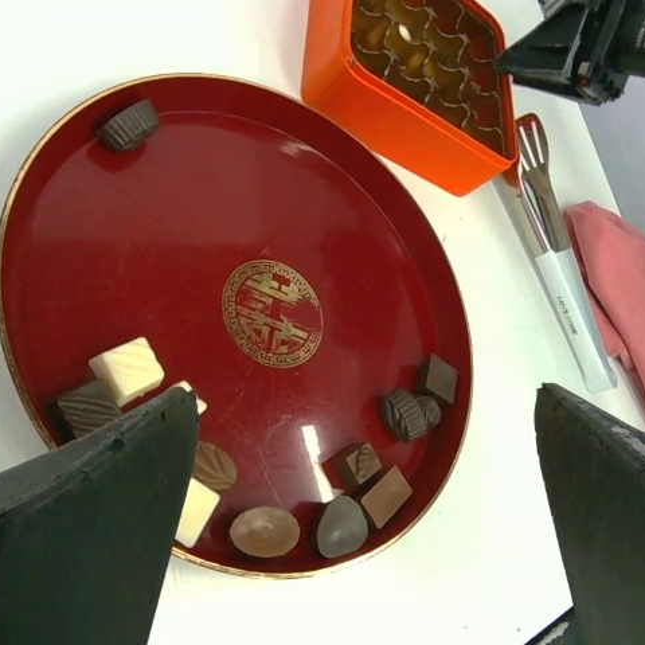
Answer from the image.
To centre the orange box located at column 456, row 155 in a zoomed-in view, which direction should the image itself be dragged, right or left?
left
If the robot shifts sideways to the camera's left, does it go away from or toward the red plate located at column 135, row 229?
toward
